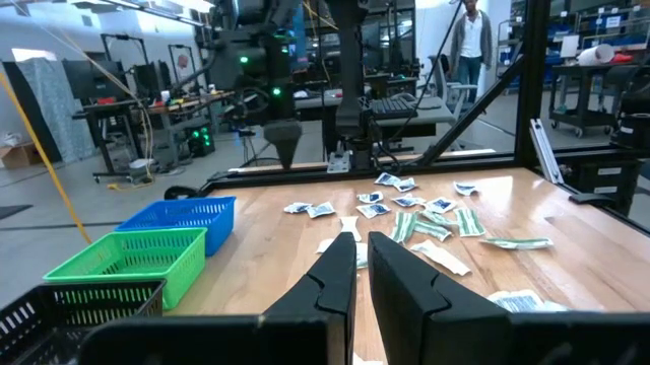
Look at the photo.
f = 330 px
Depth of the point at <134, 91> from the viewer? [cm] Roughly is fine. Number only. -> 354
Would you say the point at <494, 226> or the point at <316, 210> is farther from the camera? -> point at <316, 210>
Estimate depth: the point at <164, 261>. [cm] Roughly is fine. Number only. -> 47
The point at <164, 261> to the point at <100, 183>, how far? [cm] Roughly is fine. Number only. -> 367
